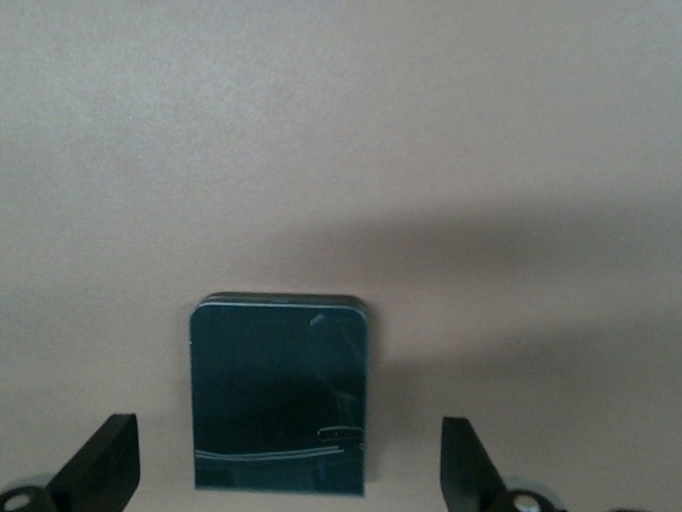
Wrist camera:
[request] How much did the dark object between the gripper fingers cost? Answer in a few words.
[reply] Can't tell from the photo
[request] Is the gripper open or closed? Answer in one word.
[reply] Open
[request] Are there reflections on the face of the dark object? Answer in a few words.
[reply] Yes, there are reflections
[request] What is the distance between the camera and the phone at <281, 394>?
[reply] About 20.9 centimeters.
